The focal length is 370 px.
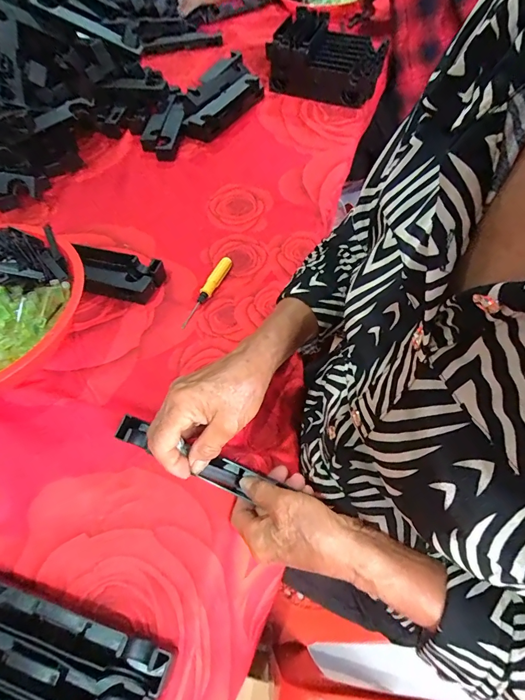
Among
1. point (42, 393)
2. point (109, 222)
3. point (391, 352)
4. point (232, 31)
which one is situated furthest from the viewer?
point (232, 31)

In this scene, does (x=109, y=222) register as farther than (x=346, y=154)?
No

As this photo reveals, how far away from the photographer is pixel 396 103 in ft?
2.77

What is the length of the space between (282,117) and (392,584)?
78.2 centimetres

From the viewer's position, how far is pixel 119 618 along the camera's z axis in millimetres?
293

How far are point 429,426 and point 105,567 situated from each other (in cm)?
28.3

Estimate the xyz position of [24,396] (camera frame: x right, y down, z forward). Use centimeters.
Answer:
(-25.3, 5.0, 39.6)

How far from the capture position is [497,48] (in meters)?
0.19

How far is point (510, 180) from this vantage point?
168 mm

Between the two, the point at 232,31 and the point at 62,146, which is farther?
the point at 232,31

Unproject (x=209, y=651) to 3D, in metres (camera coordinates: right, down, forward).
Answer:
(-0.043, 0.240, 0.297)

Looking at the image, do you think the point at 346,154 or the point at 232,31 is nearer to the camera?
the point at 346,154

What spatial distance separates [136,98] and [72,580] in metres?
0.77

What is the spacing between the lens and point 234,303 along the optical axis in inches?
18.97

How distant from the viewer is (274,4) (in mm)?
986

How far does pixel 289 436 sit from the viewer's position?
1.363 feet

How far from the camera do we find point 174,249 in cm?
53.9

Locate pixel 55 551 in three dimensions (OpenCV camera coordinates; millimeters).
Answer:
(-175, 170, 315)

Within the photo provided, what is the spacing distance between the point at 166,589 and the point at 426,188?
0.36m

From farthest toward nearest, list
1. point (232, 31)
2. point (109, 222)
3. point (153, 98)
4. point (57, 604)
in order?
1. point (232, 31)
2. point (153, 98)
3. point (109, 222)
4. point (57, 604)

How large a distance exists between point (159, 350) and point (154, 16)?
2.900 feet

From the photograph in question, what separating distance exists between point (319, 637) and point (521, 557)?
0.37 metres

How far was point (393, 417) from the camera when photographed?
0.23m
